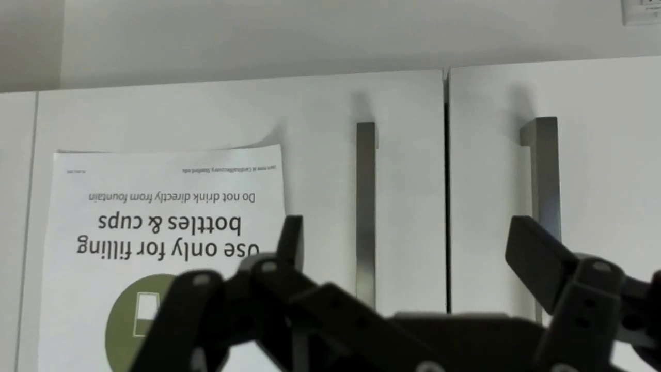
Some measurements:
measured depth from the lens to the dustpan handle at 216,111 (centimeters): not in this picture
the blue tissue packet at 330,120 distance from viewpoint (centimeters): blue tissue packet not found
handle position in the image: 365,202
